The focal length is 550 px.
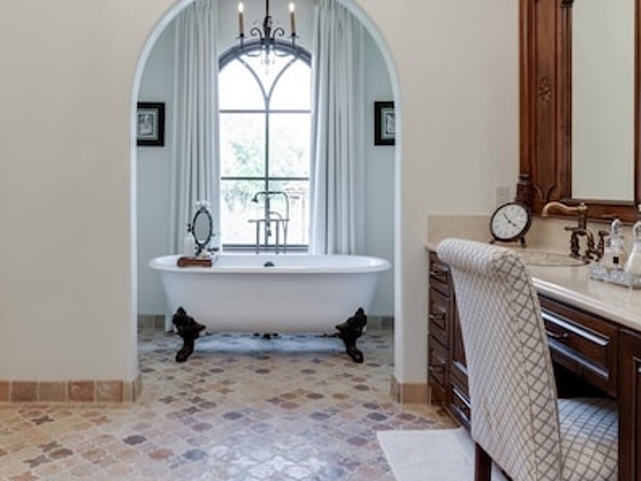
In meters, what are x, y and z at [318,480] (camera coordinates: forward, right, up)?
(2.38, -0.02, -0.99)

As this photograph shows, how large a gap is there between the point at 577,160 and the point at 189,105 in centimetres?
302

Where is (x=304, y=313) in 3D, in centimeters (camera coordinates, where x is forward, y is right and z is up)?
(388, -13, -50)

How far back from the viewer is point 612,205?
99.7 inches

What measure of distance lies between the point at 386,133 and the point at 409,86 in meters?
1.69

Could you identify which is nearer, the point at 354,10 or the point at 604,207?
the point at 604,207

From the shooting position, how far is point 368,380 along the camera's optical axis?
11.9ft

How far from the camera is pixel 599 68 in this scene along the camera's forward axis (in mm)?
2604

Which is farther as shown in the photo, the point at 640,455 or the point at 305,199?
the point at 305,199

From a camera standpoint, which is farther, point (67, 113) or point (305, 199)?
point (305, 199)

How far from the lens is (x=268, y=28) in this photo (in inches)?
161

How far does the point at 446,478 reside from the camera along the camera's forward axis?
2.44 metres

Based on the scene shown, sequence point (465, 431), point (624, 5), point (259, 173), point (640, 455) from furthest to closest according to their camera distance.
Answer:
point (259, 173), point (465, 431), point (624, 5), point (640, 455)

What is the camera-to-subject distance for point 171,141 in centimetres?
465

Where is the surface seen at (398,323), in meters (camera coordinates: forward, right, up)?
(3.33, 0.44, -0.48)

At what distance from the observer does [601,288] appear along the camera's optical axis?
1982 millimetres

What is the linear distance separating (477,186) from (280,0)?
2634mm

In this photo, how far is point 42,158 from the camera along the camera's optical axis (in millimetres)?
2944

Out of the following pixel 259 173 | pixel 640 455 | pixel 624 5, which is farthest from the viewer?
pixel 259 173

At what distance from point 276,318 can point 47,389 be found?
1511mm

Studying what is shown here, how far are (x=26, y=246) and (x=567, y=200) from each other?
2894 millimetres

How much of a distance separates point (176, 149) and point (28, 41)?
1.80 m

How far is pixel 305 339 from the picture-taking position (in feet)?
14.7
